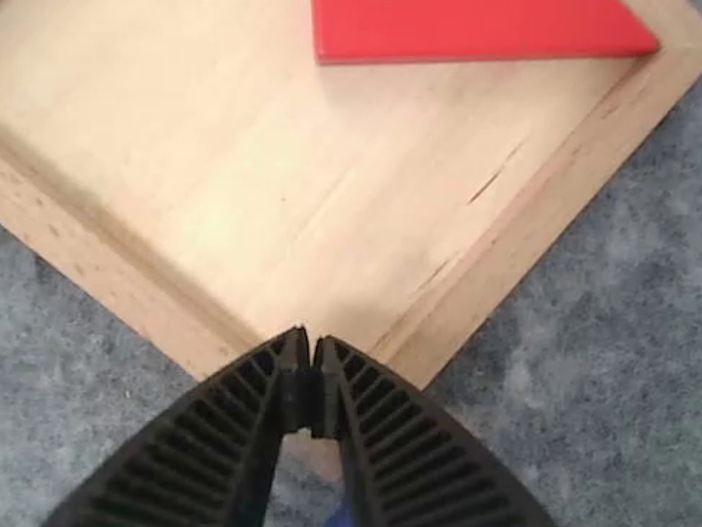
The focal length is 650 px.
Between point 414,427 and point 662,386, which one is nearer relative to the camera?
point 414,427

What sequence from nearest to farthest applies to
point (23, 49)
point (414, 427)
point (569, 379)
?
point (414, 427)
point (23, 49)
point (569, 379)

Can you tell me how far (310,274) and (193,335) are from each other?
2.7cm

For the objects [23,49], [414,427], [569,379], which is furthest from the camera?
[569,379]

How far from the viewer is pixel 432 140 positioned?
0.135 m

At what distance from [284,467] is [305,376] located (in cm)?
3.7

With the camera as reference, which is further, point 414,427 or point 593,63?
point 593,63

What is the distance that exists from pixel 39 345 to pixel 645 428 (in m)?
0.134

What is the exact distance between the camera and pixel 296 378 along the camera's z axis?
4.34 inches

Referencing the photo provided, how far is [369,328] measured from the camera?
0.139 m

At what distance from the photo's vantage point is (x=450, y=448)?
0.300 ft

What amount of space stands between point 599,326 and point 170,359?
0.094 m

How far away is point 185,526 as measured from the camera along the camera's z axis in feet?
0.267

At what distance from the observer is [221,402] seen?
103 millimetres

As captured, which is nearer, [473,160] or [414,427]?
[414,427]

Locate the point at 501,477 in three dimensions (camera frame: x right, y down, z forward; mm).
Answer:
(20, 28, 86)

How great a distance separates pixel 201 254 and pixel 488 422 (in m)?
0.073

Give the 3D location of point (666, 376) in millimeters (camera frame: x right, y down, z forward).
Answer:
(73, 26, 149)

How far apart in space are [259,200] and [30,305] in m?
0.050

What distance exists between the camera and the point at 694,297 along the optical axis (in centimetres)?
14.7

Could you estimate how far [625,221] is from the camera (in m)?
0.143

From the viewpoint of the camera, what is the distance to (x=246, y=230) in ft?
0.437

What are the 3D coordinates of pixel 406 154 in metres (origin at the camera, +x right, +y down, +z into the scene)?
(0.012, -0.023, 0.135)
